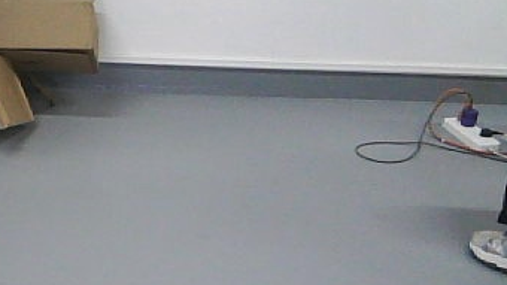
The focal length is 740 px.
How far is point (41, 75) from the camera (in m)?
2.72
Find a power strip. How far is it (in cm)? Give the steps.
Pixel: (470, 138)
Edges: (443, 125), (498, 147)
Apparent size = √((498 - 443)² + (147 - 125)²) = 59 px
Physical size ≈ 18.8 cm
Depth = focal length × physical size / apparent size = 740 × 18.8 / 59 = 235.8 cm
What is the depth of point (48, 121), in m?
2.50
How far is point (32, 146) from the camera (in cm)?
233.0
